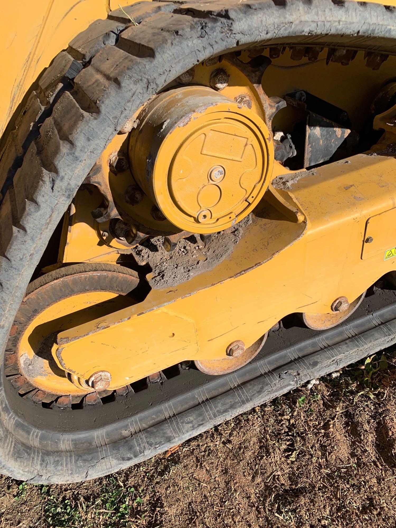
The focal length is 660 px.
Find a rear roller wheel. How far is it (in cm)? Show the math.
Position in the image: (231, 358)
Edges: (201, 371), (266, 340)
Size in pixels = sqrt((266 - 201)^2 + (371 - 340)^2) = 72 px
Real size: about 14.0 cm
Depth = focal length * real size / size in pixels = 660 * 14.0 / 72 = 128.3 cm
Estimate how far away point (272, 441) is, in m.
1.33
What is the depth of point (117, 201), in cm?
100.2
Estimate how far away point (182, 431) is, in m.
1.24
